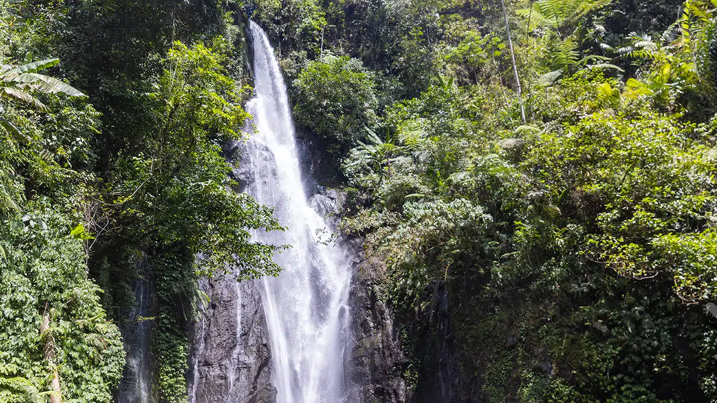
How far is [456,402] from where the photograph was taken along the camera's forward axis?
13.4 metres

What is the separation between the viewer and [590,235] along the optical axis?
9733 mm

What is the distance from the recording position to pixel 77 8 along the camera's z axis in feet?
40.5

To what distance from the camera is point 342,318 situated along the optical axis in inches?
661

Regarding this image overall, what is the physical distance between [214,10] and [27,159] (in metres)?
8.73

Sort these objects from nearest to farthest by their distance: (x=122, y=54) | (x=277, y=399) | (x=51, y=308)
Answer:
(x=51, y=308) → (x=122, y=54) → (x=277, y=399)

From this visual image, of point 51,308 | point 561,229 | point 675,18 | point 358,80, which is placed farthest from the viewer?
point 358,80

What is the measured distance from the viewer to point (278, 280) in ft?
56.8

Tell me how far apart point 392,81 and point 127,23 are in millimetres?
13870

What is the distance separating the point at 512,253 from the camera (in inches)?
443

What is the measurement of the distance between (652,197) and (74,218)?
10320 mm

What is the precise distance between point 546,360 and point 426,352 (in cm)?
477

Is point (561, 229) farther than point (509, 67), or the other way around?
point (509, 67)

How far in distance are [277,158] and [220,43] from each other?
6.30 meters

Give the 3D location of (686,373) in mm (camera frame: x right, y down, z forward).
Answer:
(5182, 2736, 8618)

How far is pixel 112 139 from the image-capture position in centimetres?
1256

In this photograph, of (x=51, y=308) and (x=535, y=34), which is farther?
(x=535, y=34)

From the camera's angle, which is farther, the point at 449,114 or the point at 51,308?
the point at 449,114

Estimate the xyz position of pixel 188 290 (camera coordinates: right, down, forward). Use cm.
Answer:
(-460, 240, 1376)

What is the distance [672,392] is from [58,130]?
11.8m

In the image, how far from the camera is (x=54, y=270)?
26.7 feet

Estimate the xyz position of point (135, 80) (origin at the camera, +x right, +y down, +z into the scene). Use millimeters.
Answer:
(-5523, -2987, 12575)

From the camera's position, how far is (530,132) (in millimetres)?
12096
